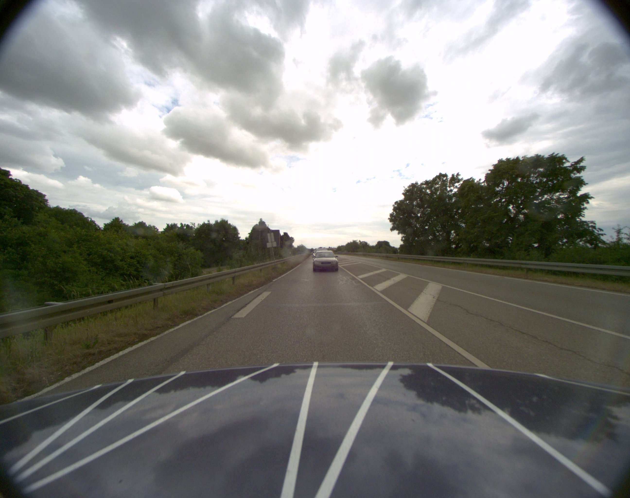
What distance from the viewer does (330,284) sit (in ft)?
34.1

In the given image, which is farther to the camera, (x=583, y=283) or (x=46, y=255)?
(x=46, y=255)

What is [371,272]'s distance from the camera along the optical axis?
1505cm

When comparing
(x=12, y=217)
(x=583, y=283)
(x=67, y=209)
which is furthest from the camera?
(x=67, y=209)

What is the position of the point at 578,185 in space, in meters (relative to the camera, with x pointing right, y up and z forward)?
(17.17, 4.32, 14.46)

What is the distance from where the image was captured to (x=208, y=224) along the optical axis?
140 feet

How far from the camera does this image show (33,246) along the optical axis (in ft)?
36.0

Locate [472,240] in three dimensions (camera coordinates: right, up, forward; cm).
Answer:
(1345, 94, 1907)

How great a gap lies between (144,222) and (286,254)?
38079 mm

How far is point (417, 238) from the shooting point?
25709 millimetres

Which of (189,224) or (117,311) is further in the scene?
(189,224)

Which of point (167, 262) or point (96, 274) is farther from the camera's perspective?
point (167, 262)

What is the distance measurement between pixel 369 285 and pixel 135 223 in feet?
186

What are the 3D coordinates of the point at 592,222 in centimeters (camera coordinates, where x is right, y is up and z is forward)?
(1785, 185, 1431)

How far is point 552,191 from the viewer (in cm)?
1696

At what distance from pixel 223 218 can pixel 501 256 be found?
4188 cm

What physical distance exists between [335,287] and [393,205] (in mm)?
22040

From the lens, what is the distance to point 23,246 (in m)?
10.9

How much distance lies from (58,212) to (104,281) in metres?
34.8

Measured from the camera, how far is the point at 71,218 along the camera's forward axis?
3434 cm

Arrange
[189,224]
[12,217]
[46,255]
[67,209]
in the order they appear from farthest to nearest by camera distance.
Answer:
1. [189,224]
2. [67,209]
3. [12,217]
4. [46,255]

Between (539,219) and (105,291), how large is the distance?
27.7m

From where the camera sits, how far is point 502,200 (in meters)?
18.9
